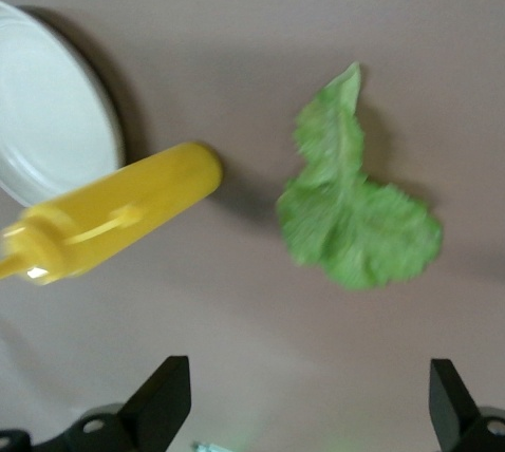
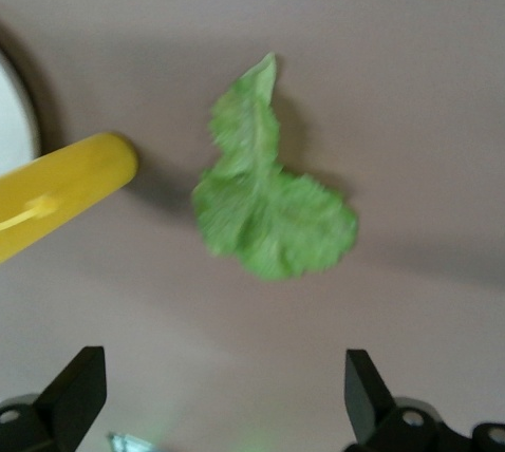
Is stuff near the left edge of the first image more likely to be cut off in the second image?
yes
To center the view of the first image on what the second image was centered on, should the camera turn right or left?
right
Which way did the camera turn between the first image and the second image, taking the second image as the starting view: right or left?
left
